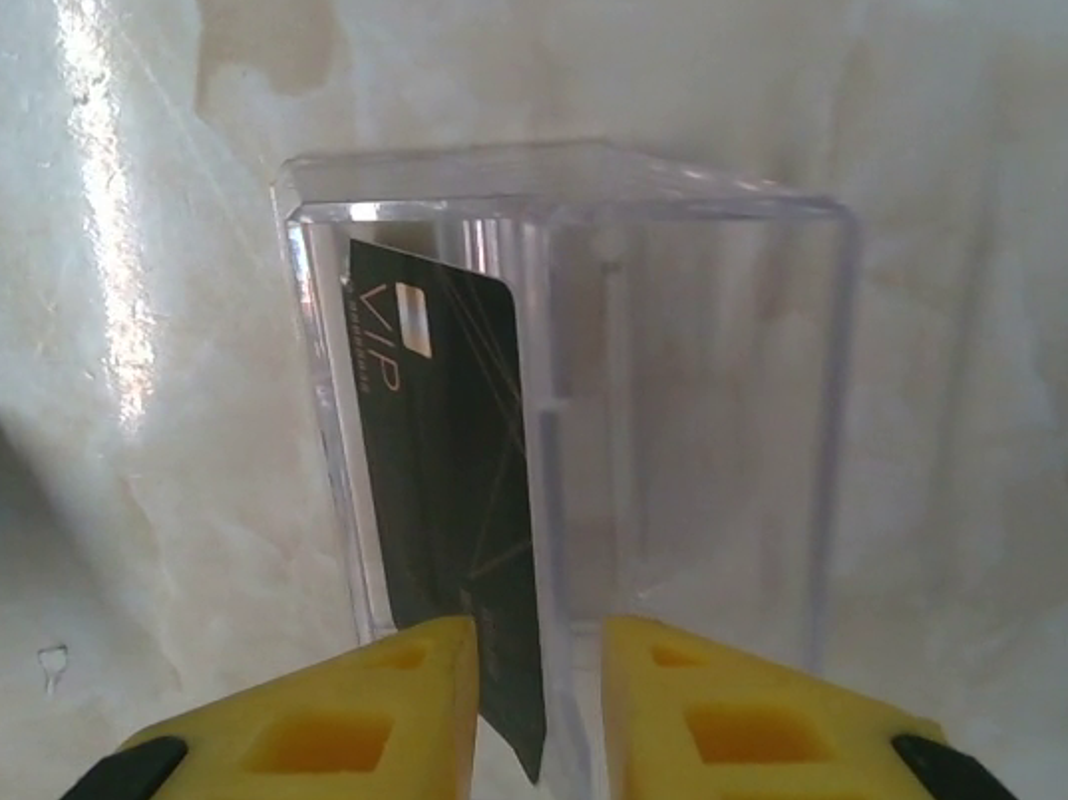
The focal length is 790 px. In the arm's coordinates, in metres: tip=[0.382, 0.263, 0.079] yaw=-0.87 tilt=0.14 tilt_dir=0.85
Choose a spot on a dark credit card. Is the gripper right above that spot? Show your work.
Dark credit card: at (446, 470)
Where the gripper would land: (542, 554)
Offset right in the image ≈ -0.015 m
Offset up in the image ≈ 0.007 m
Image right, in the arm's axes = (cos(yaw), sin(yaw)) = (cos(-0.87), sin(-0.87)) = (0.645, -0.764)
Image up, in the arm's axes = (-sin(yaw), cos(yaw)) = (0.764, 0.645)
Move = offset right × image right + offset up × image up = -0.015 × (0.645, -0.764) + 0.007 × (0.764, 0.645) = (-0.004, 0.016) m
Goal = tip + move = (0.382, 0.263) + (-0.004, 0.016) = (0.378, 0.279) m
Distance to move = √((-0.004)² + 0.016²) = 0.016 m
Lined up (within 0.02 m)? 0.016 < 0.02, so yes
